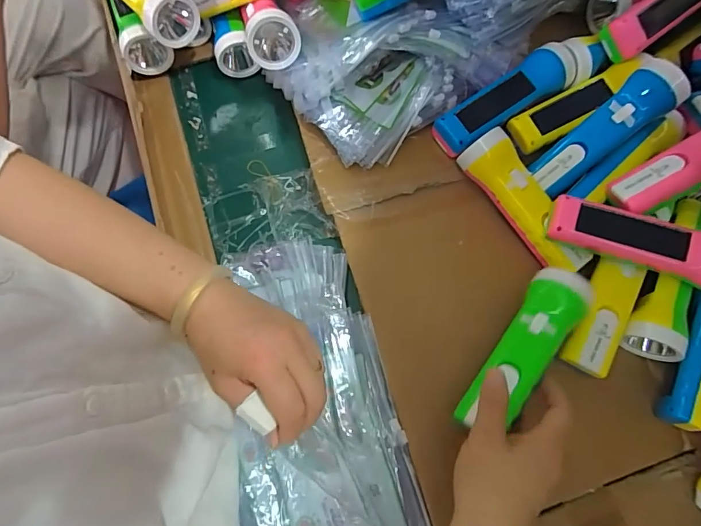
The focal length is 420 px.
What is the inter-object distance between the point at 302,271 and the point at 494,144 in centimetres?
22.6

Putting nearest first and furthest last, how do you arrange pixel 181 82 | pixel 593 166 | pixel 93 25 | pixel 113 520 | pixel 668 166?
1. pixel 113 520
2. pixel 668 166
3. pixel 593 166
4. pixel 181 82
5. pixel 93 25

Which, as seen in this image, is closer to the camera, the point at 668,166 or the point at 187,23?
the point at 668,166

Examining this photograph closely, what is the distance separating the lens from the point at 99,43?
0.735m

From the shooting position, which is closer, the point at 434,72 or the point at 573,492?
the point at 573,492

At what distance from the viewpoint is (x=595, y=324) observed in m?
0.390

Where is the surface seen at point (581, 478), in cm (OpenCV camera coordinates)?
(21.1, 19.6, 38.6)

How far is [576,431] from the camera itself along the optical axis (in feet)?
1.315

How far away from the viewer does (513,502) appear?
0.276 meters

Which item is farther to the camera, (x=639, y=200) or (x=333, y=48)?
(x=333, y=48)

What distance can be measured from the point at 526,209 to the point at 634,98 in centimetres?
14.5

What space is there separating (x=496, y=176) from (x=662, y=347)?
0.780 feet

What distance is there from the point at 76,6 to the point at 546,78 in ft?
2.447

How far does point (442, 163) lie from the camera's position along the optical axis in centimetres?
46.4

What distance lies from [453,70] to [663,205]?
0.243 metres

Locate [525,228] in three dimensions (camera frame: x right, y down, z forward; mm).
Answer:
(174, -34, 422)

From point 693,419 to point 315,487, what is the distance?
0.332 meters

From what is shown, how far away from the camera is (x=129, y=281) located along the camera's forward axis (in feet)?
1.009

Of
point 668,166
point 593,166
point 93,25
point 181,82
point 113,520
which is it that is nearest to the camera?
point 113,520

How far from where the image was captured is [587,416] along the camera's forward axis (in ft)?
1.333

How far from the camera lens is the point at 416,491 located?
366 millimetres

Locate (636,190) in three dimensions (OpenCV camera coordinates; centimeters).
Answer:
(26.4, -6.7, 38.9)

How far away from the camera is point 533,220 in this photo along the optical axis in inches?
16.36
